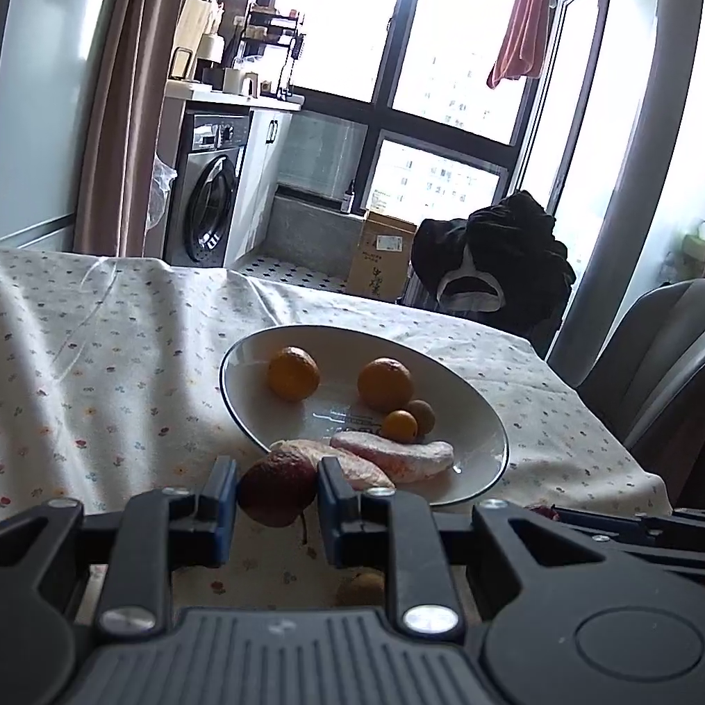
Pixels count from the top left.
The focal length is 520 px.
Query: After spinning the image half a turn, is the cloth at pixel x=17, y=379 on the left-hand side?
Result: no
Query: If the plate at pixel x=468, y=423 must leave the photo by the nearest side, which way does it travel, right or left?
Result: right
